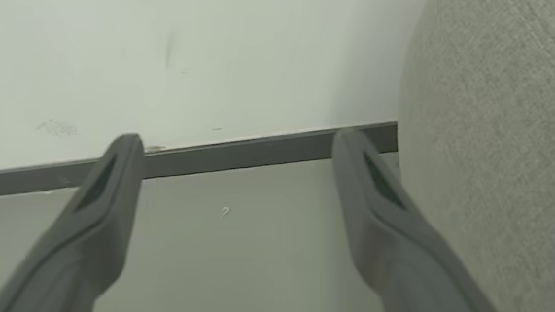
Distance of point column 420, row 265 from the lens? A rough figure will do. 8 centimetres
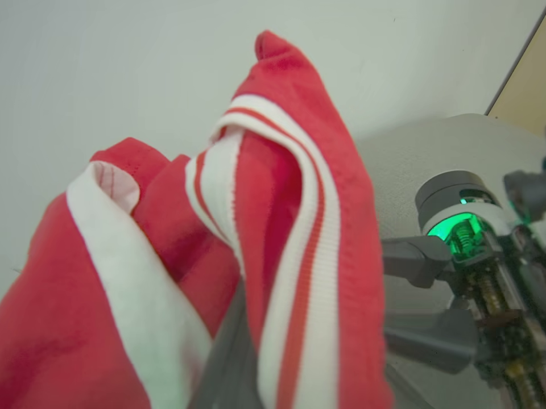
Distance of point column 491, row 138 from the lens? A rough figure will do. 75 centimetres
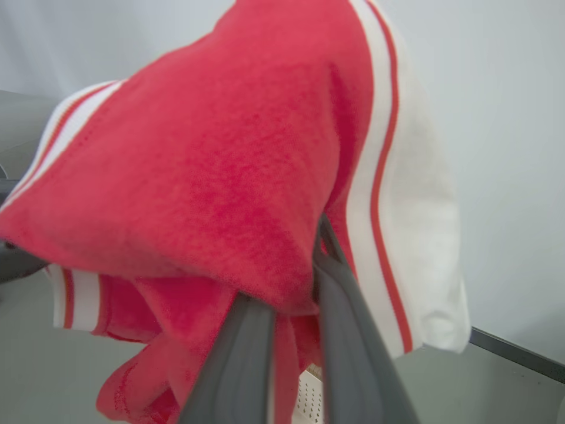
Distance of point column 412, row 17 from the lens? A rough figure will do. 35 centimetres
